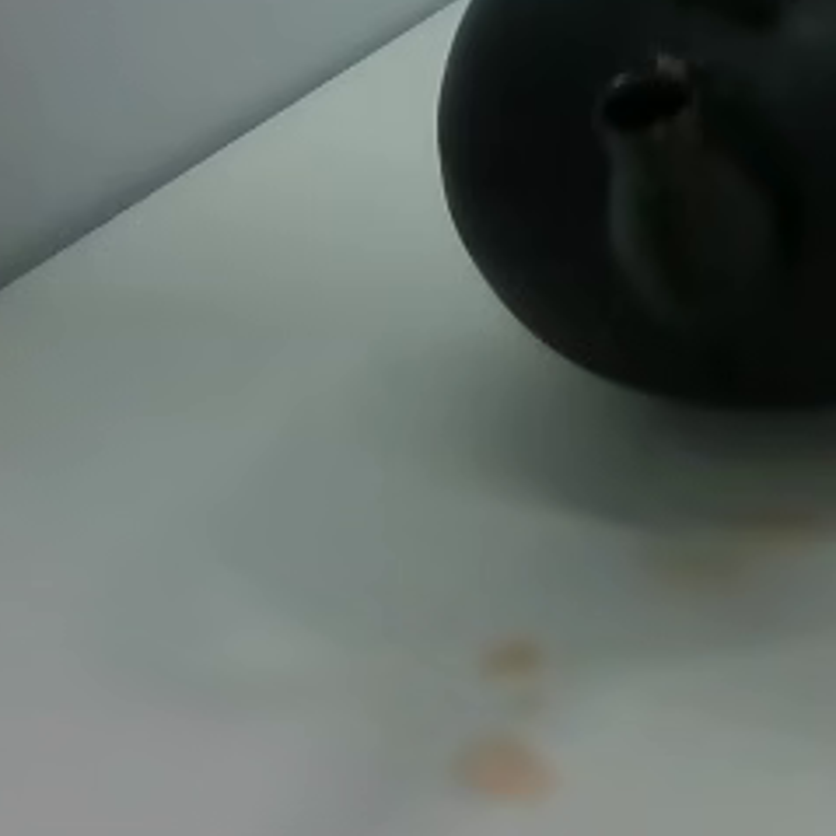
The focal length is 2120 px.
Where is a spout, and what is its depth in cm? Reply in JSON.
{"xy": [690, 215], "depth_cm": 34.4}
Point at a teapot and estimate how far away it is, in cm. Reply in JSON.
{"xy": [799, 106], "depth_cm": 34.6}
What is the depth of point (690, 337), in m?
0.364
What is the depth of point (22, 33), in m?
0.560
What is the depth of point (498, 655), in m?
0.369
